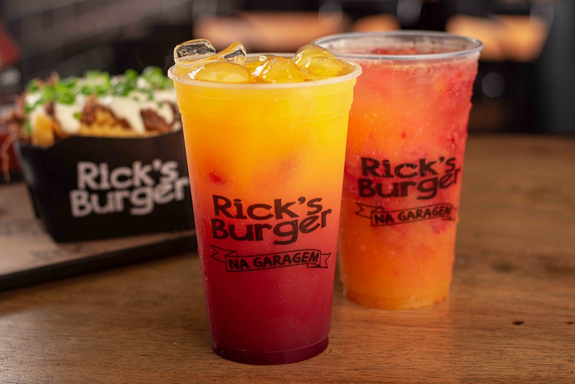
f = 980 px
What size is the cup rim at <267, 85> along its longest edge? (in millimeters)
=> 93 millimeters
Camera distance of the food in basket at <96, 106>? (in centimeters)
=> 70.0 centimeters
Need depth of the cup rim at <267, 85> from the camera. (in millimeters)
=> 482 millimeters
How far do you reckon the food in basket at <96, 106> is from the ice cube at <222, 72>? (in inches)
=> 9.3 inches
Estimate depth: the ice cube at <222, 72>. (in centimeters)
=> 48.9 centimeters
